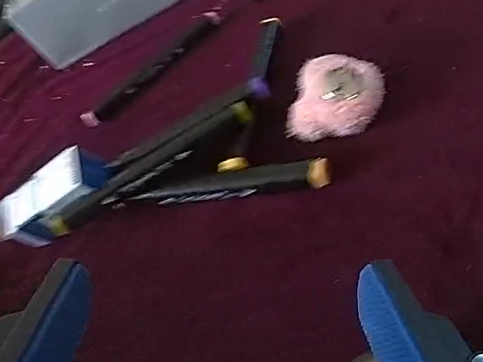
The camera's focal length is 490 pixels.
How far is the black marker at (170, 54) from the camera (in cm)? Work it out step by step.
Actual size: about 15.4 cm
Endpoints: (85, 125), (219, 14)
Size in pixels = sqrt((219 - 85)^2 + (125 - 14)^2) = 174 px
Distance = focal length * actual size / size in pixels = 490 * 15.4 / 174 = 43.4 cm
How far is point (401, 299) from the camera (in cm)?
9.3
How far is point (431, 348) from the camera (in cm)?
7.8
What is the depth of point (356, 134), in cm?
27.0
